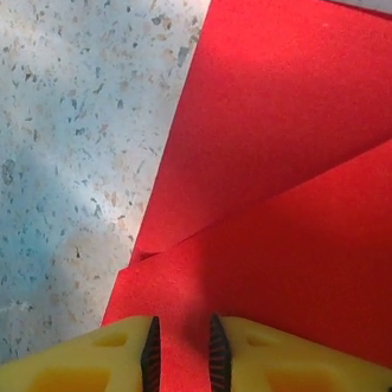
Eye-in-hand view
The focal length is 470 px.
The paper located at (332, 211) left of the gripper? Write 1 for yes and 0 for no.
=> 0
